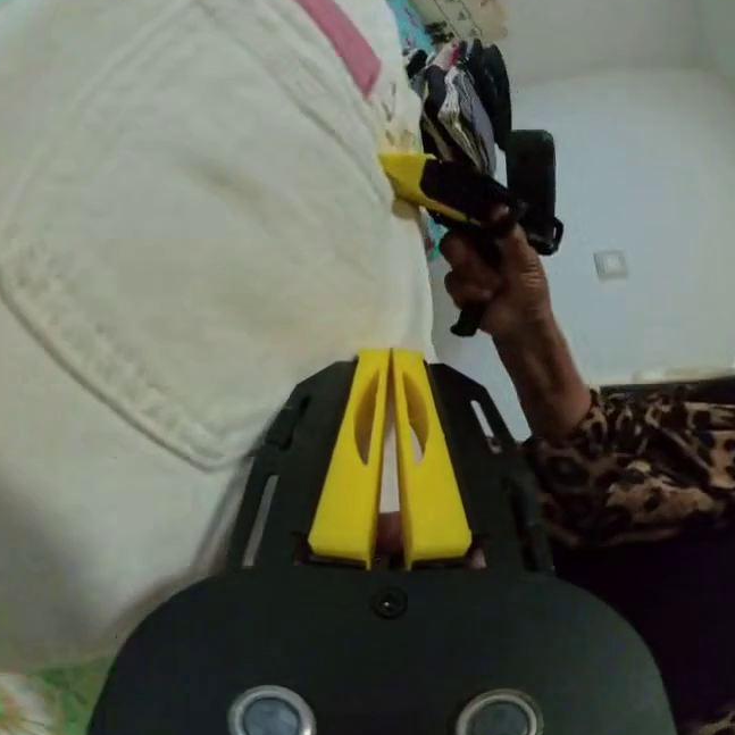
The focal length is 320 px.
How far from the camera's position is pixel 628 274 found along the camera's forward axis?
1221 mm

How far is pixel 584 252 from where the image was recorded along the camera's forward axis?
1379mm

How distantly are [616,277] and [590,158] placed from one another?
873 mm

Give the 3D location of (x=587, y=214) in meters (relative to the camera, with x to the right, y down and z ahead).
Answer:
(1.227, -0.849, 1.395)

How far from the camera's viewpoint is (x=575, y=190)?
57.28 inches

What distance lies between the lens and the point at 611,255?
4.227ft

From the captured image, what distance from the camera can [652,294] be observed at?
1132 mm

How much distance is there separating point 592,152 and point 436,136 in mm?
1486

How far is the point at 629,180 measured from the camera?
4.105 ft

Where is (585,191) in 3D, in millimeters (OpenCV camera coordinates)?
(1264, -1017, 1416)

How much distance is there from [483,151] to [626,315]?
3.424 ft

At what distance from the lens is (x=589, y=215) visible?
1.391m

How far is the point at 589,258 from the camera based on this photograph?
4.465ft

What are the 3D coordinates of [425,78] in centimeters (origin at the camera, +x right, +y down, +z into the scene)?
(17.6, -90.4, 74.1)

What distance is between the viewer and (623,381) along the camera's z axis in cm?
115.9
